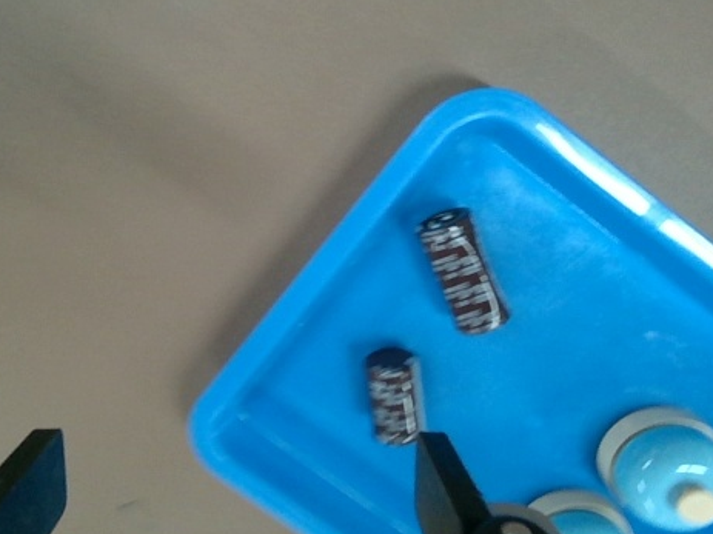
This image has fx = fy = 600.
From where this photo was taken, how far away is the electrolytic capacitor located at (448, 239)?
Approximately 29.1cm.

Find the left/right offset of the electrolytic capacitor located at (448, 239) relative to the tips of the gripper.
Best guess: 9.4cm to the right.

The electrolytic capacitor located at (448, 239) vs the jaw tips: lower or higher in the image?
The electrolytic capacitor located at (448, 239) is higher in the image.

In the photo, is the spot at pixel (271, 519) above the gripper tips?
No.

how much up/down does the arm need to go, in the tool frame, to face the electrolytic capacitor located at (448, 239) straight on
Jog 5.1cm up.

